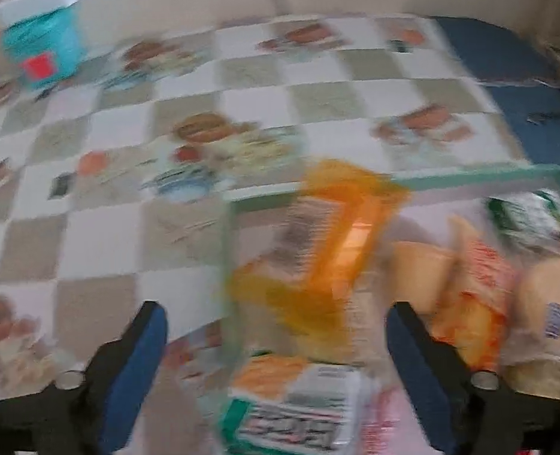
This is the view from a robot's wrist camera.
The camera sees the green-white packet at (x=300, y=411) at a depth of 5.7 inches.
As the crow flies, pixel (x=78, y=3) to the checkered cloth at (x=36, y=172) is 9.4 inches.
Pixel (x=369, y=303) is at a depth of 8.1 inches.
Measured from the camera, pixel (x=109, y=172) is 11.3 inches away.
